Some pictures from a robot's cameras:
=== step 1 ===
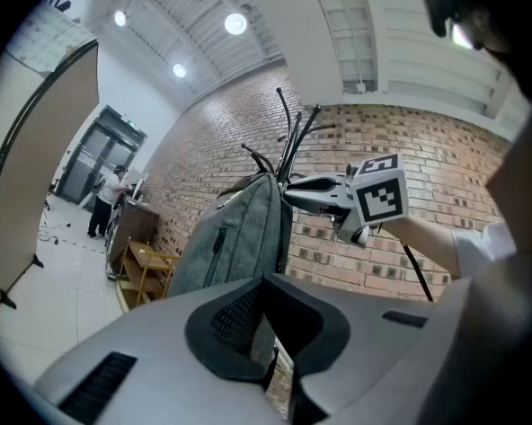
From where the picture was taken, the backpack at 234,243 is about 20.7cm away.
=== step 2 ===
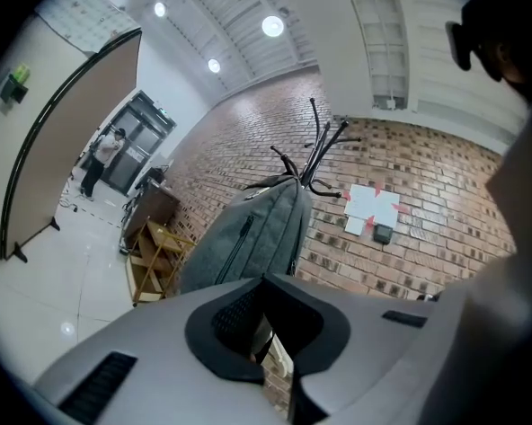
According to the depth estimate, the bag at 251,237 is 24.6cm from the camera.
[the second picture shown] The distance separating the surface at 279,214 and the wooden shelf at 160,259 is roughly 132.6cm.
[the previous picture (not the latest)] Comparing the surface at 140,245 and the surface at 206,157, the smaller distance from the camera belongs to the surface at 140,245.
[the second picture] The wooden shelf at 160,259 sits 101.4cm from the camera.
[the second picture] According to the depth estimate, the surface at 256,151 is 133.6cm from the camera.
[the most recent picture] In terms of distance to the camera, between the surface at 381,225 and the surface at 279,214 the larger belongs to the surface at 381,225.
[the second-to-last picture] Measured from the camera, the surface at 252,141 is 119.4cm away.
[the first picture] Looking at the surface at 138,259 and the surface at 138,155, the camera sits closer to the surface at 138,259.
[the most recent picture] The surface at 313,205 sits 81.2cm from the camera.
